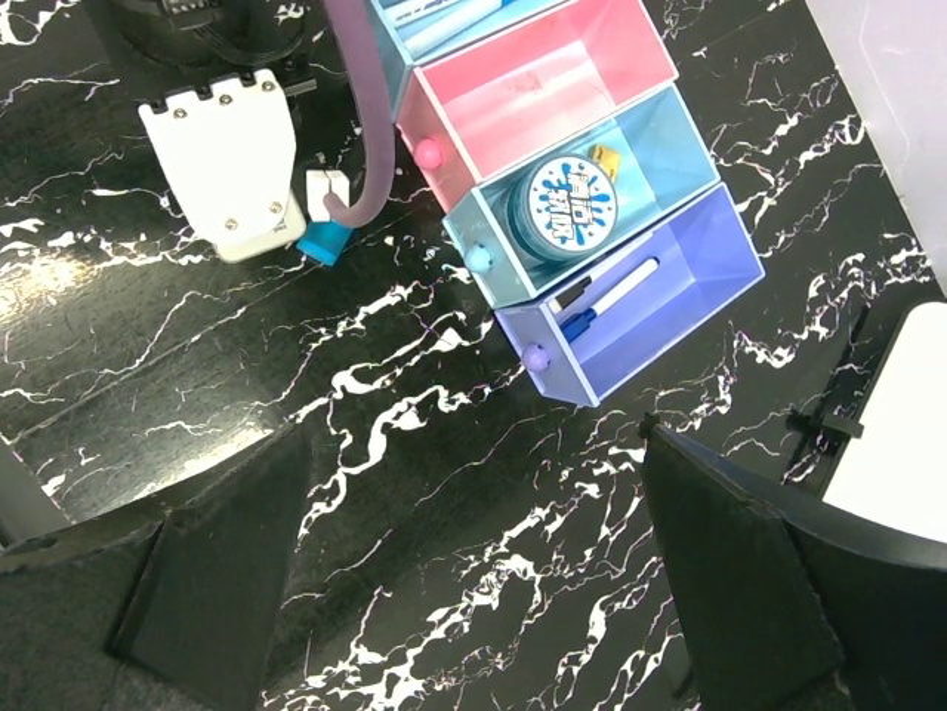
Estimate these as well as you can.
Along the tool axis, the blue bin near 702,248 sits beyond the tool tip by two hundred seventy millimetres.
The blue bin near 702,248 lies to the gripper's right.
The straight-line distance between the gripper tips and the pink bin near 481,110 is three hundred thirty-two millimetres.
